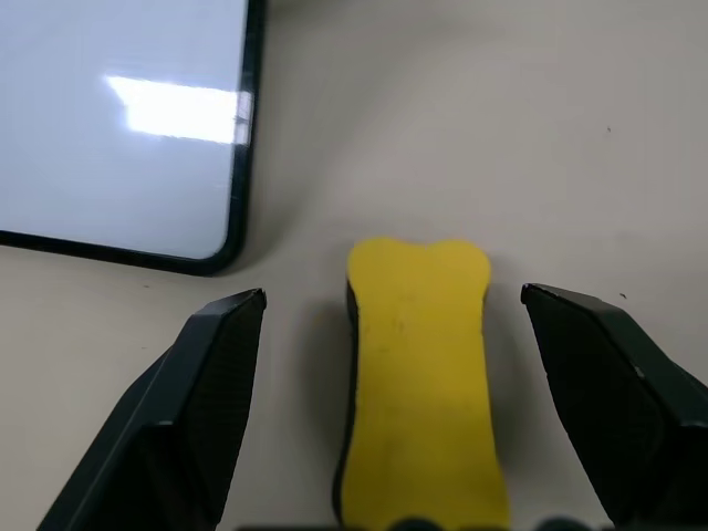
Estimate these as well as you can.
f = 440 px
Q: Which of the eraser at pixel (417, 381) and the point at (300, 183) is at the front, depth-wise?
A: The eraser at pixel (417, 381)
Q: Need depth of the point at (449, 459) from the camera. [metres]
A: About 0.087 metres
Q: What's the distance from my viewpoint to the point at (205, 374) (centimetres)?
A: About 6.7 centimetres
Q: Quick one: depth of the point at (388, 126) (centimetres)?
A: About 12.5 centimetres
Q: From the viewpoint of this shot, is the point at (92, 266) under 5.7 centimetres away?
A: No
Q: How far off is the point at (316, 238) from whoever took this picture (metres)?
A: About 0.117 metres
